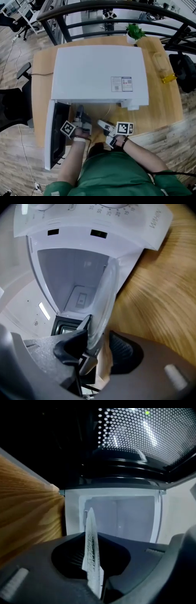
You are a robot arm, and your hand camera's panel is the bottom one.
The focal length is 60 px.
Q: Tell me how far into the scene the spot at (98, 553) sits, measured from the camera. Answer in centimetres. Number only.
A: 8.2
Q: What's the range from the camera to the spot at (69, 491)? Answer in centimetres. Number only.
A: 9.4
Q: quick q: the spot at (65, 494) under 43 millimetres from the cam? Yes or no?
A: no
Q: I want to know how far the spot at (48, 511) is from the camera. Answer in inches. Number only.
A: 2.9
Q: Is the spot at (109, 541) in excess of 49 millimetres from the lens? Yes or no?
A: yes
